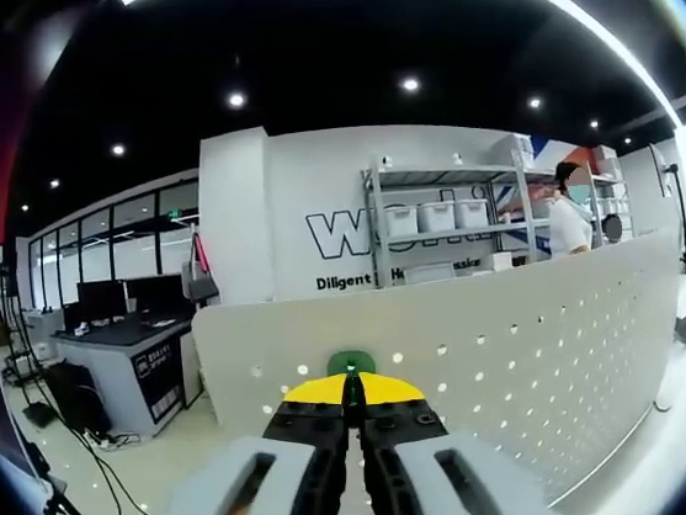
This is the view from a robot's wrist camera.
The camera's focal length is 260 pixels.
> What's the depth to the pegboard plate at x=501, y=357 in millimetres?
The pegboard plate at x=501, y=357 sits about 133 mm away.
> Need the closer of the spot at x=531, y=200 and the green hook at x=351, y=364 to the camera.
Should be the green hook at x=351, y=364.
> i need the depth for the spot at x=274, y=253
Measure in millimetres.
Around 2465 mm.
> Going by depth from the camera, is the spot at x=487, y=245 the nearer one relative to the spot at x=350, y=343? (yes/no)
no
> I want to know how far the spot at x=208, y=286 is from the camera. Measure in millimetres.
Depth: 2100 mm.
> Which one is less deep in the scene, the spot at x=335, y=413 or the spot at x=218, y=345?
That's the spot at x=335, y=413.
